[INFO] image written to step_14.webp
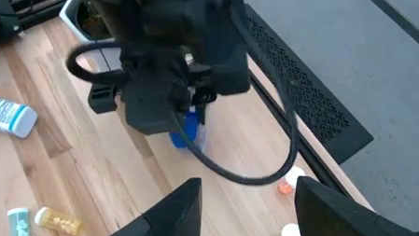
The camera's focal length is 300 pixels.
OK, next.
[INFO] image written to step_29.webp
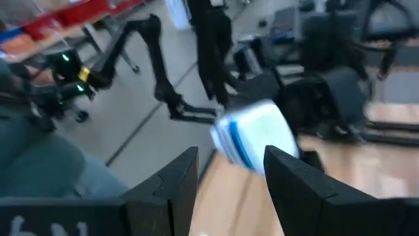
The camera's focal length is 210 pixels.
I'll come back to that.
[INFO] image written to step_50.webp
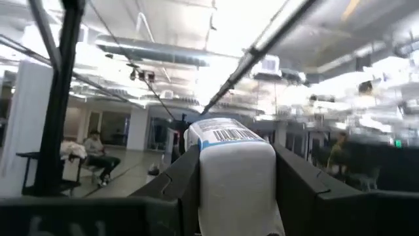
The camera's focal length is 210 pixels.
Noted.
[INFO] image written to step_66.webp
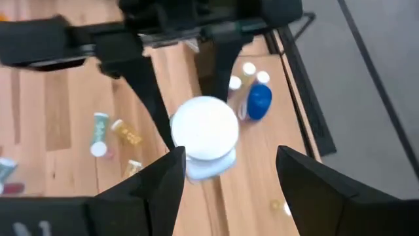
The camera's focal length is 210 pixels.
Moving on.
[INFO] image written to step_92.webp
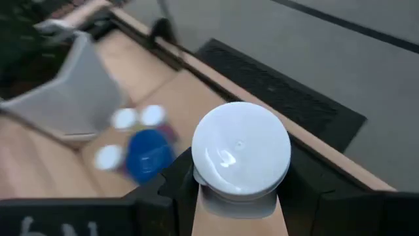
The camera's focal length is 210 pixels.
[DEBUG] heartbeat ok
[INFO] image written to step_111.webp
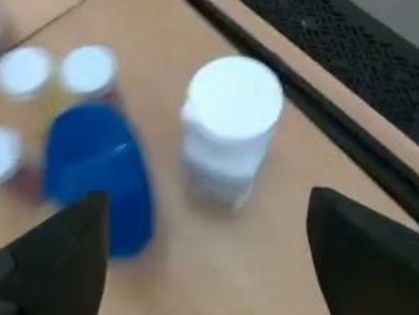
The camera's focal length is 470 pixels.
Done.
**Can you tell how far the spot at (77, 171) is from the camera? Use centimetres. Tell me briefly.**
I'd estimate 17.6cm.

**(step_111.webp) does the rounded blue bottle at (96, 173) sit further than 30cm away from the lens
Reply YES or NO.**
NO

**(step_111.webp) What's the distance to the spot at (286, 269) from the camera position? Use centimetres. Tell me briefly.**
It's roughly 25.4cm from the lens.

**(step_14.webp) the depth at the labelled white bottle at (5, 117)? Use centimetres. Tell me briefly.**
Maybe 50.1cm.

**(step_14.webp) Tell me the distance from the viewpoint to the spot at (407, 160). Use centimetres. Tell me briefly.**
About 137.9cm.

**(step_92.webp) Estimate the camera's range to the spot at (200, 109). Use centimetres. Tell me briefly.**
It's roughly 29.8cm from the lens.

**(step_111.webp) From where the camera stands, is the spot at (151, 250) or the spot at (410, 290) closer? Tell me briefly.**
The spot at (410, 290), I think.

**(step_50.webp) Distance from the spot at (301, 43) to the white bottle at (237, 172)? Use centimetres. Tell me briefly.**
Roughly 381.7cm.

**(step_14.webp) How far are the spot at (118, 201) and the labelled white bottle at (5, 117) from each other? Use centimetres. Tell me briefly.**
roughly 23.3cm

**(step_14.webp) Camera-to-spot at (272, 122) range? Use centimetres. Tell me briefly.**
Depth: 48.6cm.

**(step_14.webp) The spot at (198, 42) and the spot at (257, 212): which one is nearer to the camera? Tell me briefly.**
The spot at (198, 42) is the nearer one.

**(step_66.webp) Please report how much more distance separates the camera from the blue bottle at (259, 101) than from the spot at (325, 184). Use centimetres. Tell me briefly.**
By about 30.4cm.

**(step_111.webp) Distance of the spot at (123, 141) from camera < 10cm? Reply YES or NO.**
NO

